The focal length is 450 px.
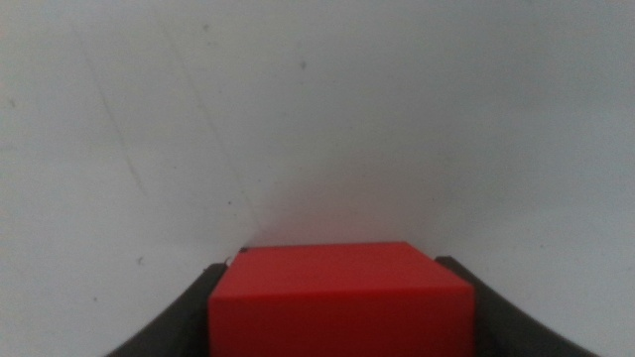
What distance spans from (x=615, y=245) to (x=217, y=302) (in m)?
0.121

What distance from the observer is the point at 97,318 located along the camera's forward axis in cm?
12.9

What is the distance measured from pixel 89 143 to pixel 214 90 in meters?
0.038

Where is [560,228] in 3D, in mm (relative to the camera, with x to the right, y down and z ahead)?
(72, 15, 137)

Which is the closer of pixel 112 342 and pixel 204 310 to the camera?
pixel 204 310

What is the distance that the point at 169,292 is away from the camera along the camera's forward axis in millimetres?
130

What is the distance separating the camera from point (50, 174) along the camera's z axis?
4.97 inches

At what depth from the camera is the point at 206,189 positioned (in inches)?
5.10

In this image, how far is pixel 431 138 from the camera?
0.134 meters

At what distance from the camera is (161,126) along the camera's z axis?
0.420 ft

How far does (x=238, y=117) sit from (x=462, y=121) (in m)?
0.066

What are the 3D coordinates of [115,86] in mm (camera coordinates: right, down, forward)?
(-58, -26, 127)

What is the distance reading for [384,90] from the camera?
132mm

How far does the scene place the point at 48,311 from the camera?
12.7 centimetres

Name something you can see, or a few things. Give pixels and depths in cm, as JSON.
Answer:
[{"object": "red cube", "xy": [341, 298], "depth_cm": 8.8}]

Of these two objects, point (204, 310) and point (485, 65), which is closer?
point (204, 310)

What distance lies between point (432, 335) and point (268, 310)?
33 mm
